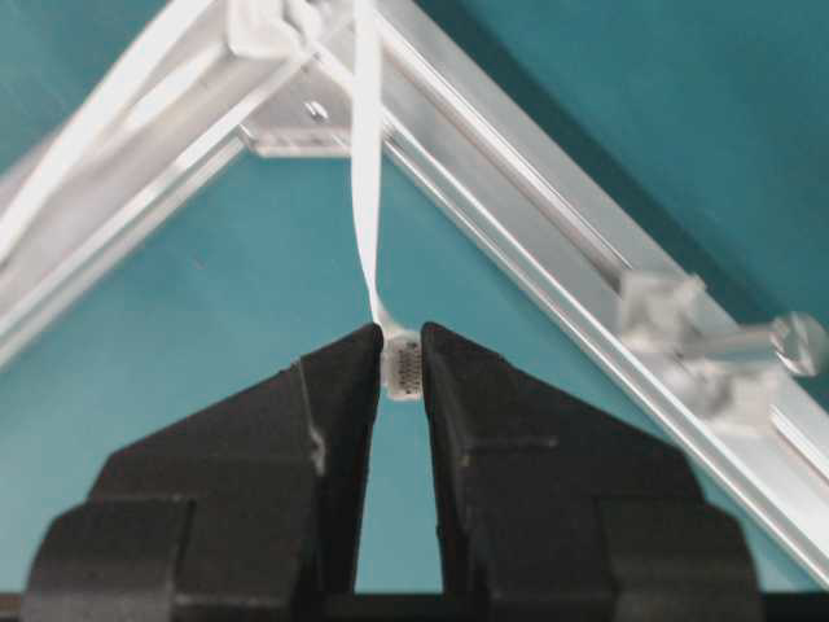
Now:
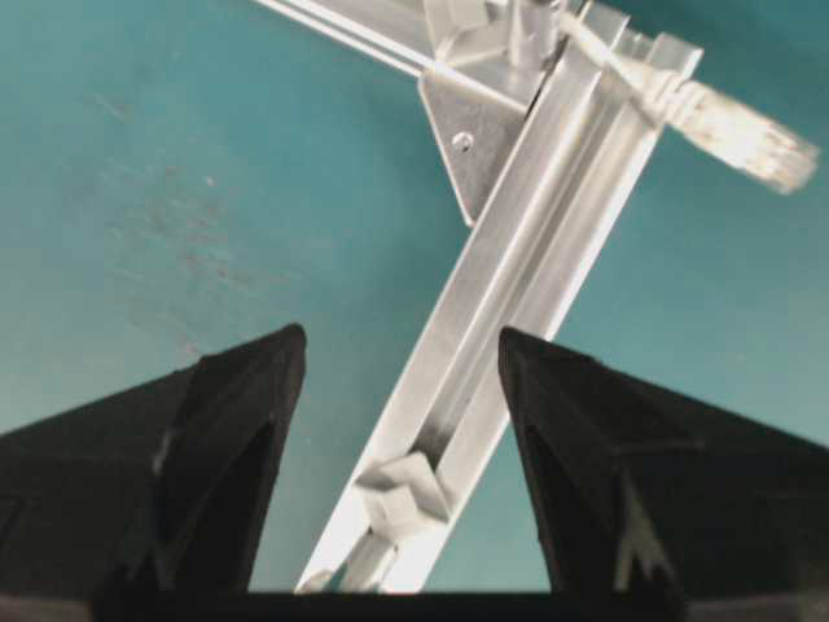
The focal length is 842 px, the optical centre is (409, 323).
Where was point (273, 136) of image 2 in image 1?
out of view
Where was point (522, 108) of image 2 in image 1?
out of view
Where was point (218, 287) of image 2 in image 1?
out of view
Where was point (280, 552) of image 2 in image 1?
out of view
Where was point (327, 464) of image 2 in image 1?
out of view
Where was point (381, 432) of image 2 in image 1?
out of view
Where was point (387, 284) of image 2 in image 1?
out of view
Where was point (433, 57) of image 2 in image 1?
out of view
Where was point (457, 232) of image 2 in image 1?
out of view
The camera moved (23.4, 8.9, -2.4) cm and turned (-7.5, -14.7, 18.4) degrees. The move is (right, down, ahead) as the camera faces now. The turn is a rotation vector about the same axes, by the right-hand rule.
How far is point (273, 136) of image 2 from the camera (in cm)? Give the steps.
Match in image 1: out of view, so can't triangulate
Estimated depth: about 24.4 cm
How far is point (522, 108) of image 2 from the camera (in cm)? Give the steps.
Match in image 1: out of view, so can't triangulate
Estimated depth: about 20.4 cm
